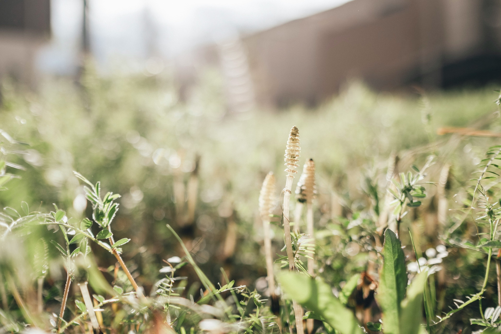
Do you know how wide the thin plant stem seen at (287, 221) is in cm? Just the number. 0.3
What's the length of the vector from the thin plant stem seen at (287, 221) to the hairy stem seen at (64, 299) in cm? Just the number. 13.4
